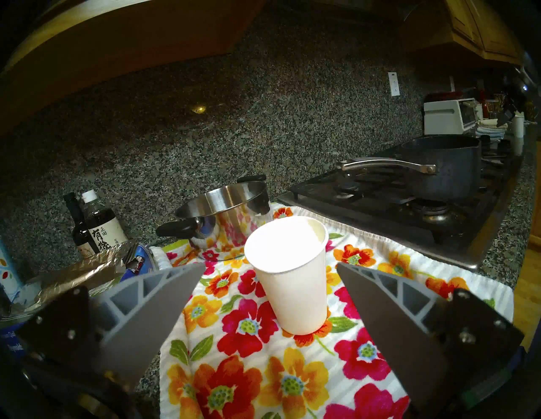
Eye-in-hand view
the surface at (378, 111) depth from viewpoint ... 33.2 inches.
the surface at (183, 170) depth value ... 22.0 inches.
deeper object, the surface at (464, 184) vs the surface at (155, 69) ... The surface at (155, 69).
camera range to the surface at (145, 285) ... 3.1 inches.
